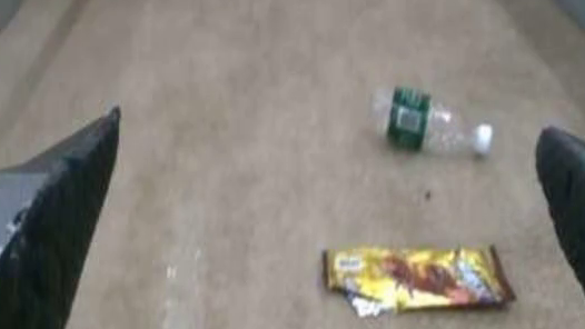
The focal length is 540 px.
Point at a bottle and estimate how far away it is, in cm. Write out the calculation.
Location: (417, 123)
Edges: (372, 112), (491, 134)
Size in the image = sqrt((491 - 372)^2 + (134 - 112)^2) = 121 px
Actual size: about 17.8 cm
Distance from the camera = focal length * actual size / size in the image = 540 * 17.8 / 121 = 79.4 cm
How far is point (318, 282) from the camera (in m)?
0.642
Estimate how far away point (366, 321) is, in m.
0.597
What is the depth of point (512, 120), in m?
0.876
